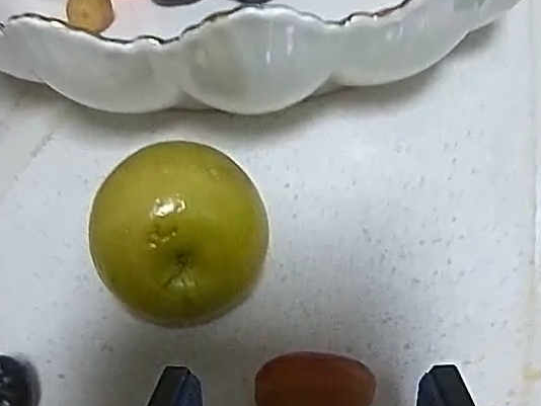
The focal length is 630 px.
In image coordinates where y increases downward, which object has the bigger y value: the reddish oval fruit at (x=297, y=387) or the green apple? The reddish oval fruit.
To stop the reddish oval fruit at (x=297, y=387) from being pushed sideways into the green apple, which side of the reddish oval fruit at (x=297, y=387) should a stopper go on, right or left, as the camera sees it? Left.
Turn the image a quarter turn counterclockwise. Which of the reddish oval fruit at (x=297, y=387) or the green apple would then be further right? The reddish oval fruit.
